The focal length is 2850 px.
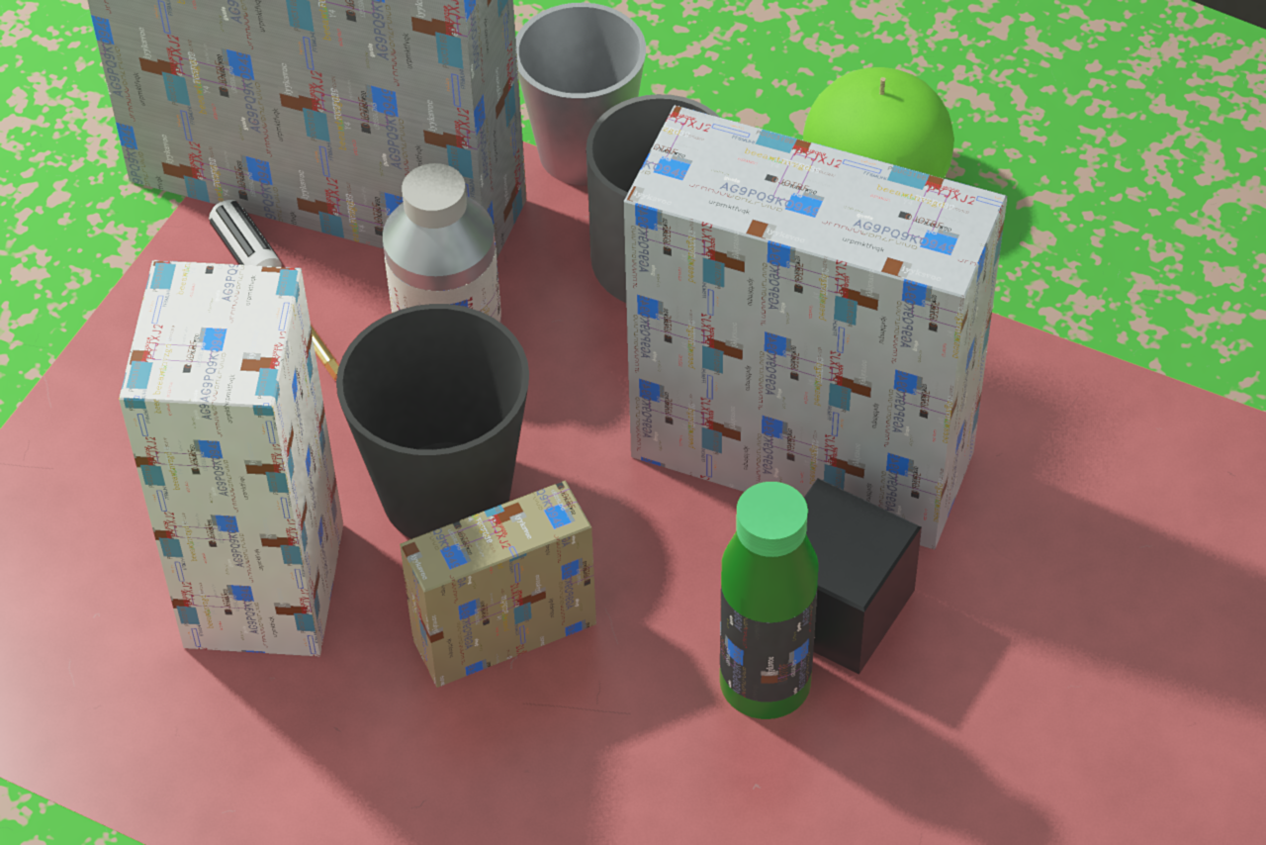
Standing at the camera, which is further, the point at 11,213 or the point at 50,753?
the point at 11,213

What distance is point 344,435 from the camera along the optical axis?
140.4 centimetres

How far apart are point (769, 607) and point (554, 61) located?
0.391 metres

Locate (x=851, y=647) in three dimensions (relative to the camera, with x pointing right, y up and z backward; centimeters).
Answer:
(10.0, -10.3, -130.0)

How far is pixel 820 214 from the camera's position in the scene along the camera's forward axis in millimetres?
1237

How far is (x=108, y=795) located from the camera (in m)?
1.282

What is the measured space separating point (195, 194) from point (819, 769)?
469 millimetres

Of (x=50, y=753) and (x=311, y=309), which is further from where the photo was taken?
(x=311, y=309)

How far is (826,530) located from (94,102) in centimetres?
50.5

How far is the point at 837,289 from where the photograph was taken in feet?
4.052

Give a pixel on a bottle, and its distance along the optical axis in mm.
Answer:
(440,245), 1360 mm

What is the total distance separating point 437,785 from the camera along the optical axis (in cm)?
128.3

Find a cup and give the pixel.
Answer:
[576,65]

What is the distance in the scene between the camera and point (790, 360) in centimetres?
128.6

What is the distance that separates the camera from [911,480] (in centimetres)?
132.0

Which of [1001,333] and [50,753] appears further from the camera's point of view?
[1001,333]

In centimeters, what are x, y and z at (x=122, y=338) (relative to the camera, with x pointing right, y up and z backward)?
(-25.9, 4.2, -144.4)

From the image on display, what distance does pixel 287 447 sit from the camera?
1.212 m

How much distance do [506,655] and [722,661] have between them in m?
0.103
